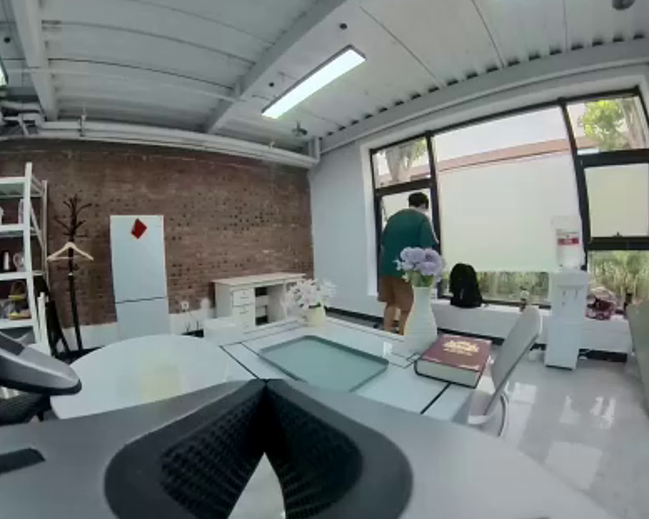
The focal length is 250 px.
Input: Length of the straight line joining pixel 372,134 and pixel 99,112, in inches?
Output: approx. 146.0 in
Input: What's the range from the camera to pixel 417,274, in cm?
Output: approx. 75.6 cm
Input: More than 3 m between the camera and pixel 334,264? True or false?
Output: true
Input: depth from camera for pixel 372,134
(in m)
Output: approx. 3.499 m
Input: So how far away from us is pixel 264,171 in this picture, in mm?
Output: approx. 3790 mm
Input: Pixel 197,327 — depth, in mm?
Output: approx. 3012 mm
